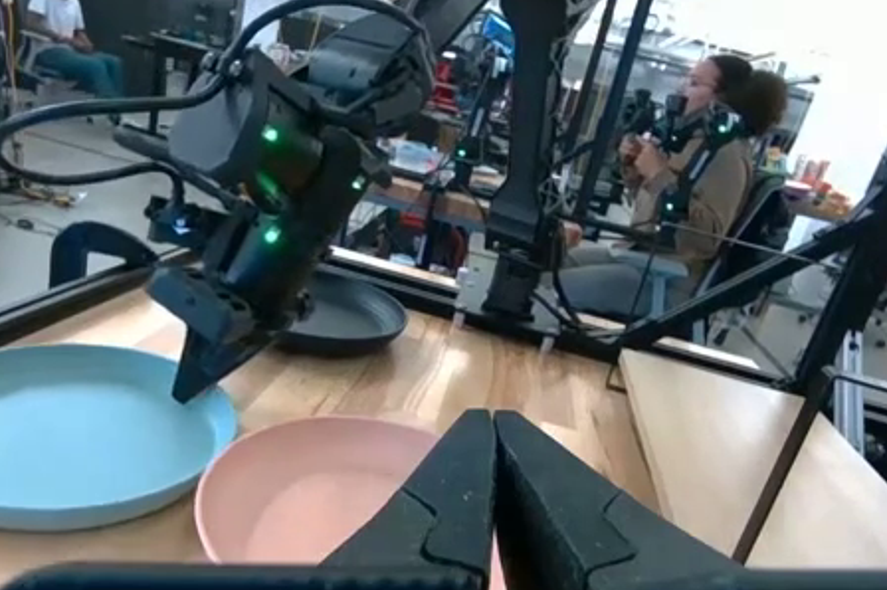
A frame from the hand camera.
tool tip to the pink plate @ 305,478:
13.0 in
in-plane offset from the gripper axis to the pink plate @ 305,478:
left: 3.9 in and down: 7.0 in
